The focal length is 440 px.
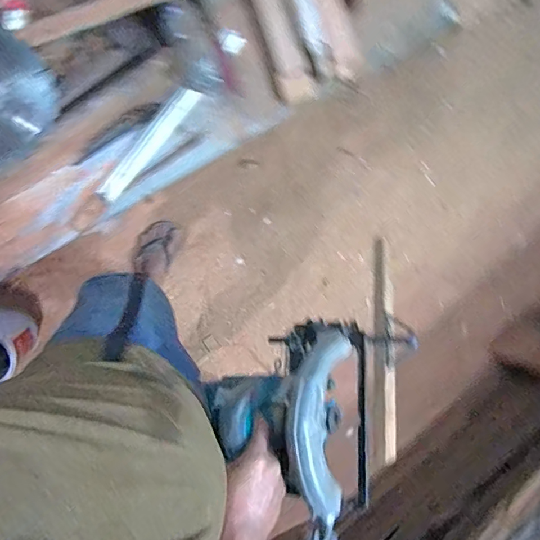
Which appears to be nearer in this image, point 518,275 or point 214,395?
point 214,395

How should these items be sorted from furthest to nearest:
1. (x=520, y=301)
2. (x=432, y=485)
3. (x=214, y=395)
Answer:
(x=520, y=301) → (x=432, y=485) → (x=214, y=395)

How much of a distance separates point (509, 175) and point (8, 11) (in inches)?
60.76

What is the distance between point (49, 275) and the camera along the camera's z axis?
1.350 metres

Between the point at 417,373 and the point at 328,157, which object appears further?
the point at 417,373

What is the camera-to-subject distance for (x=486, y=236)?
62.42 inches

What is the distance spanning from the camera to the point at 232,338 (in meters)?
1.433

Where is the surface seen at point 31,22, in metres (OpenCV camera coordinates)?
(-0.424, -0.441, 0.777)

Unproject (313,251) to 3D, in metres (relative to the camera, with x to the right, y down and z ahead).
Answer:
(0.144, -0.063, 1.455)

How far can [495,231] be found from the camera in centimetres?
157.0

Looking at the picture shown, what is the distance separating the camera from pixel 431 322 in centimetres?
166.2

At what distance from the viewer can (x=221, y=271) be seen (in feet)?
4.679

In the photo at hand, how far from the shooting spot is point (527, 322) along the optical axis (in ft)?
4.869

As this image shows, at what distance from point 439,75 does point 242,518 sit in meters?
1.541

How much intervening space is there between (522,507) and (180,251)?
1126 mm

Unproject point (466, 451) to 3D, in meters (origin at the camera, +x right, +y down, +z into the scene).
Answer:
(0.619, 0.572, 1.376)

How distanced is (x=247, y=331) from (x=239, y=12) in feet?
3.036

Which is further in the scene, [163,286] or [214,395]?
[163,286]

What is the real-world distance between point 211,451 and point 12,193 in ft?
2.232

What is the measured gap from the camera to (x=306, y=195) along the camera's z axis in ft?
4.723

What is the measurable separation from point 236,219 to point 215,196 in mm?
102

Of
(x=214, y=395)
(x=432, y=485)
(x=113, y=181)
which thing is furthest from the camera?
(x=432, y=485)

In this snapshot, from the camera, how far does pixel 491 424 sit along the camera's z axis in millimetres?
1372
